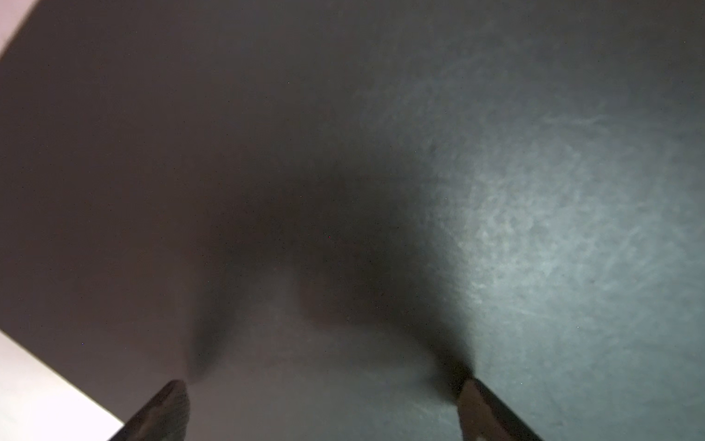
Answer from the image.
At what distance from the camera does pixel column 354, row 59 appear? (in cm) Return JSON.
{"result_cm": 6.7}
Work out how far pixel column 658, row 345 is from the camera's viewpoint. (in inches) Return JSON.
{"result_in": 3.8}
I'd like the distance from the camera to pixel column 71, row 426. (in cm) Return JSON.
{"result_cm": 10.3}
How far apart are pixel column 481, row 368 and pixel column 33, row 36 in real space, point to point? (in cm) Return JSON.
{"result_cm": 14.0}
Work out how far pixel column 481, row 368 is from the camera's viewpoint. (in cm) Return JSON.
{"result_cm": 9.9}
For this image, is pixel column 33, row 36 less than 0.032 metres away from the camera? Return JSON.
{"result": false}
